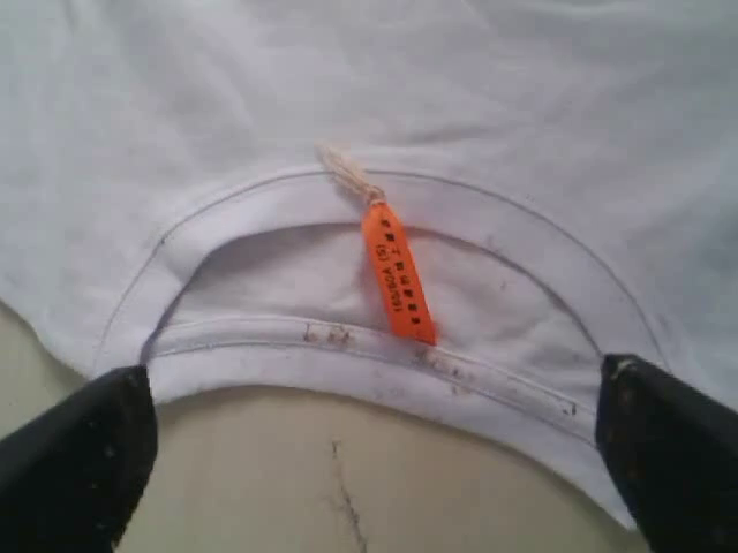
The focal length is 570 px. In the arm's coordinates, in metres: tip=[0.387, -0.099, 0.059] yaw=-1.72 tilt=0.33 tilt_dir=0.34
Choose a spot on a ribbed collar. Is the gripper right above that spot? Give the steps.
Ribbed collar: at (346, 358)
Going straight down, the gripper lands at: (406, 330)
Gap right in the image ≈ -0.022 m
Gap up in the image ≈ -0.012 m
Image right, in the arm's axes = (cos(yaw), sin(yaw)) = (cos(-1.72), sin(-1.72)) = (-0.149, -0.989)
Image up, in the arm's axes = (-sin(yaw), cos(yaw)) = (0.989, -0.149)
Move = gap right × image right + gap up × image up = -0.022 × (-0.149, -0.989) + (-0.012) × (0.989, -0.149) = (-0.009, 0.024) m
New position = tip + move = (0.387, -0.099) + (-0.009, 0.024) = (0.378, -0.075) m
Distance to move = √((-0.009)² + 0.024²) = 0.026 m
Lined up (within 0.02 m)? 0.026 ≥ 0.02, so no
